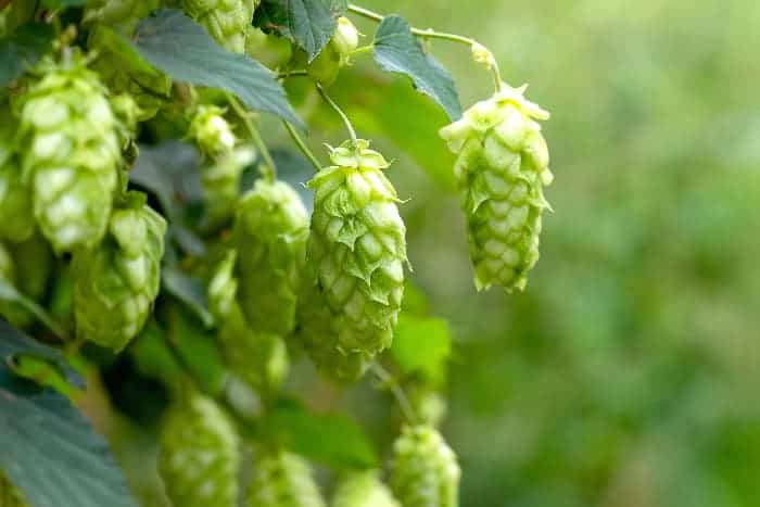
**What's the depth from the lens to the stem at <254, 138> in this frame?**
Its depth is about 18 in.

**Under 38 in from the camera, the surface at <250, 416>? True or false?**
true

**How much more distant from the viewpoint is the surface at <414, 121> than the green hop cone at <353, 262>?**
Estimated 9 in.

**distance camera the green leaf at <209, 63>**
I'd estimate 14 in.

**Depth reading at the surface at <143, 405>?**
The camera is 23 in from the surface at <143, 405>.

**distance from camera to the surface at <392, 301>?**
The surface at <392, 301> sits about 15 in away.

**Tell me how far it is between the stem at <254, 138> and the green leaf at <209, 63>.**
Best guess: 4 in.

